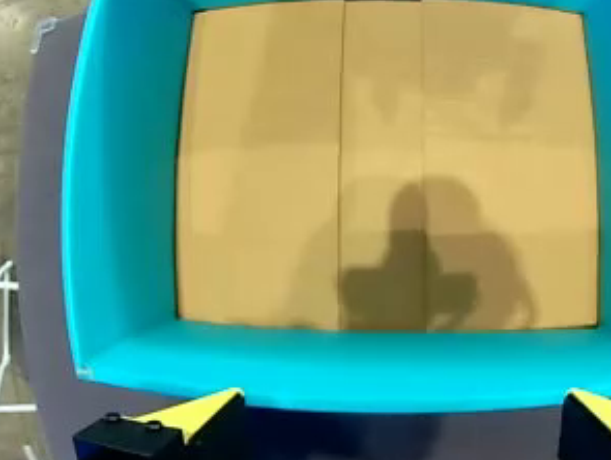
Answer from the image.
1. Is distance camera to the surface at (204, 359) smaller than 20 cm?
no
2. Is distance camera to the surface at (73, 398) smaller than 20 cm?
no
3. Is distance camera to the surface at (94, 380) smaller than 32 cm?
yes
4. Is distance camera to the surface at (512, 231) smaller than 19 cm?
no
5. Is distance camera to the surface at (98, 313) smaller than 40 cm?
yes
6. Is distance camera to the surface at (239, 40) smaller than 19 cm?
no
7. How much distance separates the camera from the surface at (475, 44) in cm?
31.7 cm
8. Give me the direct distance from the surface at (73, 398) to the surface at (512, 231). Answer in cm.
47.3 cm
